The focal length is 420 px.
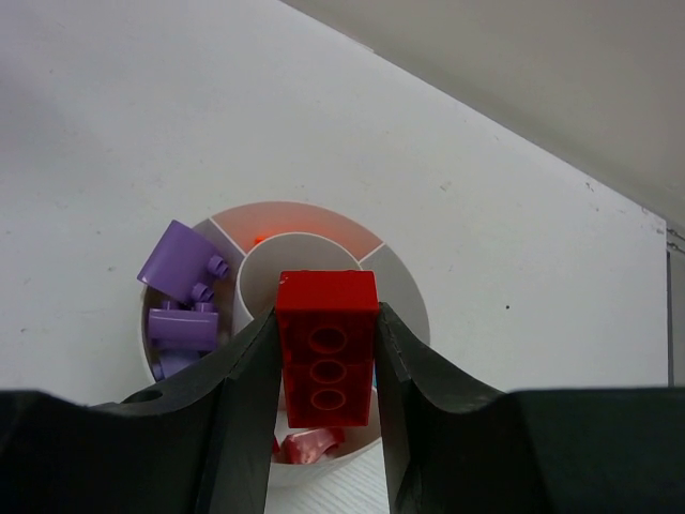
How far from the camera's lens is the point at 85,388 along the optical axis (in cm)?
25.5

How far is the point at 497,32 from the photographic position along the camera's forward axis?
20.54 inches

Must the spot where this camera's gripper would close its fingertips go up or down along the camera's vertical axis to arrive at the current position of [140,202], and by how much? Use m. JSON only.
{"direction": "up", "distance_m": 0.066}

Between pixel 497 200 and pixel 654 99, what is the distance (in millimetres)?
232

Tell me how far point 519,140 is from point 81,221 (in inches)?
19.88

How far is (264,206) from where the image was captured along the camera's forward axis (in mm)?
253

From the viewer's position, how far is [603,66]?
0.493 meters

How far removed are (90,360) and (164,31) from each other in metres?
0.396

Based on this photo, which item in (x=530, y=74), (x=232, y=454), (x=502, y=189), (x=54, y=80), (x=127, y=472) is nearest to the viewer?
(x=127, y=472)

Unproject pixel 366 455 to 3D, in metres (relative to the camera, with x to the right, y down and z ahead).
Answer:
(0.014, 0.128, 0.275)

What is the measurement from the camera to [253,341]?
107 mm

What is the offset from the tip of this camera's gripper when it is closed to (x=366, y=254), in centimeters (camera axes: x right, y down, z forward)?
(1.9, -2.3, 11.1)

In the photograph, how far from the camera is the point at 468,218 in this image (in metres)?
0.436

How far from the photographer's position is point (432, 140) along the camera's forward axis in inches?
19.69

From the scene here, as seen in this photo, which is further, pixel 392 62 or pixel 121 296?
pixel 392 62

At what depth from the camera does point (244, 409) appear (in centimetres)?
8.7

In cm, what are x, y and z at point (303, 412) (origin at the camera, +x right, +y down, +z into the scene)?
(-1.5, 5.7, 15.8)

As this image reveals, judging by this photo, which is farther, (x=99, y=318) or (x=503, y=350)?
(x=503, y=350)

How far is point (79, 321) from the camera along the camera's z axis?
0.276 m

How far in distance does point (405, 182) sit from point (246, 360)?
37.3 cm

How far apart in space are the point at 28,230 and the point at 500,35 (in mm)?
542

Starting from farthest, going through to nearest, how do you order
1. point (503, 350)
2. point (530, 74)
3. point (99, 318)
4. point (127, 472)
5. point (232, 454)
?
point (530, 74) > point (503, 350) > point (99, 318) > point (232, 454) > point (127, 472)

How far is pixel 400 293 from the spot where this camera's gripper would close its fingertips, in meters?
0.108

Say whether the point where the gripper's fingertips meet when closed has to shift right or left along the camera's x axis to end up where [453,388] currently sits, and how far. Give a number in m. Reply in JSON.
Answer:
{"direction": "right", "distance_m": 0.025}

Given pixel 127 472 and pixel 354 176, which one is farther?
pixel 354 176

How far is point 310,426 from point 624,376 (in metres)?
0.336

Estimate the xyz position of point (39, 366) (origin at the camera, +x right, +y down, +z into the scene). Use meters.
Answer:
(-0.186, 0.065, 0.255)
